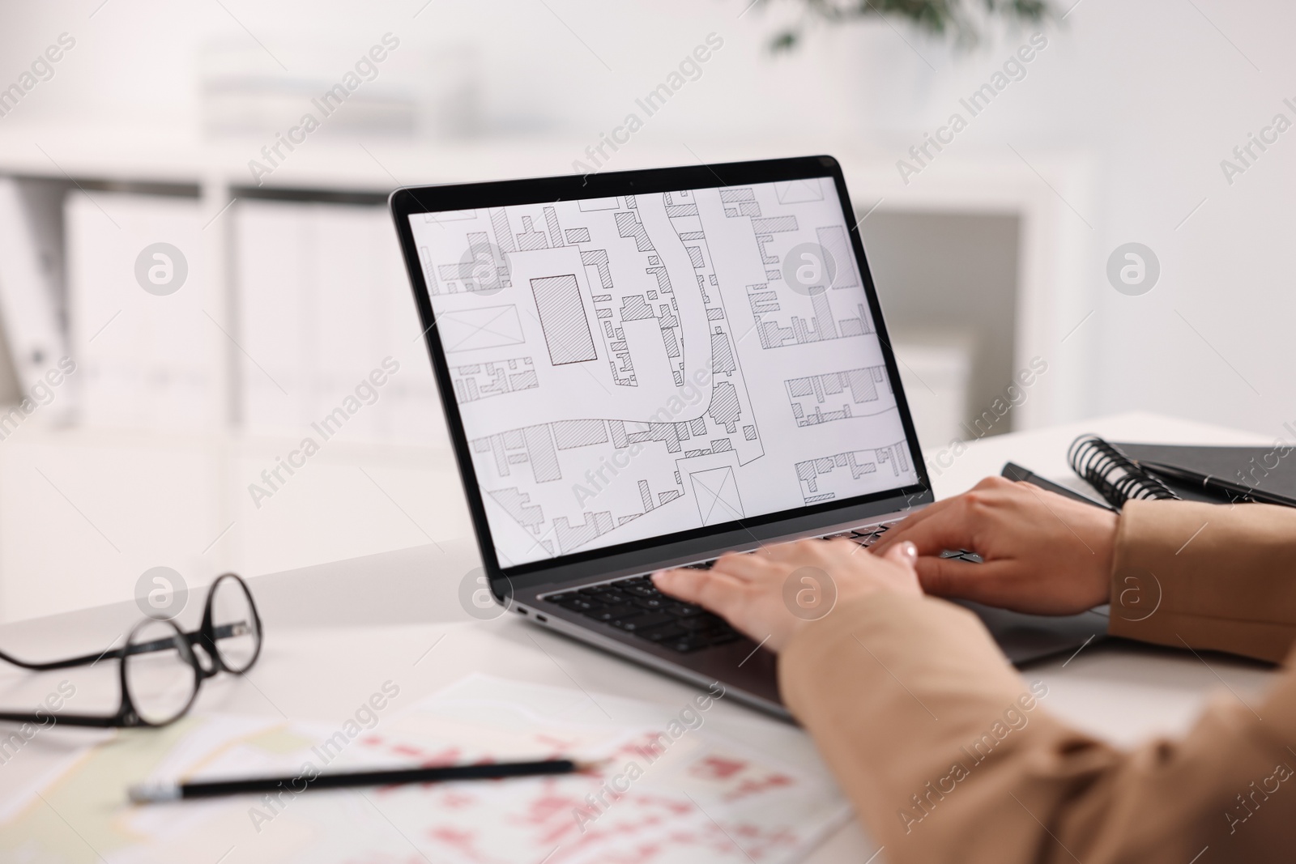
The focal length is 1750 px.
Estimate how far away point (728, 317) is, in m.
1.015
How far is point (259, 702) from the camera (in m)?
0.815
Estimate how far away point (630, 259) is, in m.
0.991
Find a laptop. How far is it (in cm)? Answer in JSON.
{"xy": [665, 394], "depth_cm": 98.2}
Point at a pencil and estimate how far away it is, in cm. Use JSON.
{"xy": [350, 779], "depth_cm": 73.9}
